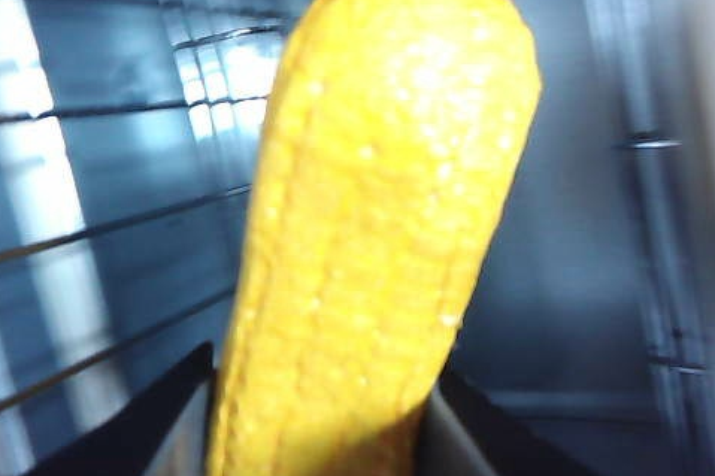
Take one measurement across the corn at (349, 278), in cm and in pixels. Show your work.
Physical size ≈ 3.4 cm
Edges: (243, 250), (464, 308)
Size in pixels = √((464 - 243)² + (308 - 250)²) = 228 px
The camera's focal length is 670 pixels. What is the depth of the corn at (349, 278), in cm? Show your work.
Distance = focal length × physical size / size in pixels = 670 × 3.4 / 228 = 10.0 cm
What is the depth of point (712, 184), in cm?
14.1
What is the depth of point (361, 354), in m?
0.100
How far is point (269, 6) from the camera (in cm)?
31.1
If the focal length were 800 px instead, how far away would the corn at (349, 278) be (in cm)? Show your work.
Distance = focal length × physical size / size in pixels = 800 × 3.4 / 228 = 11.9 cm
